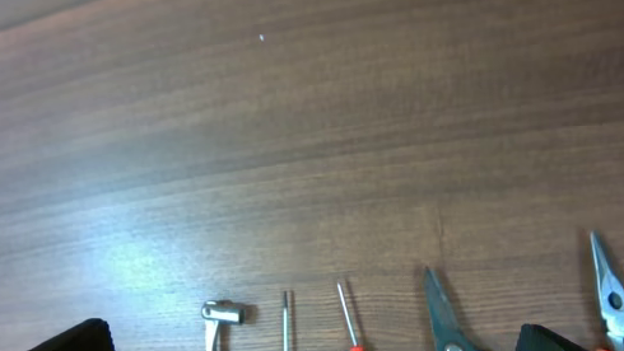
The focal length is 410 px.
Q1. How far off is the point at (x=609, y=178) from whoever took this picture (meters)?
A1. 0.290 metres

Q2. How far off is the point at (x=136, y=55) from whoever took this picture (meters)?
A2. 0.433 metres

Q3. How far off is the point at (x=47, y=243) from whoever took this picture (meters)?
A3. 0.400 metres

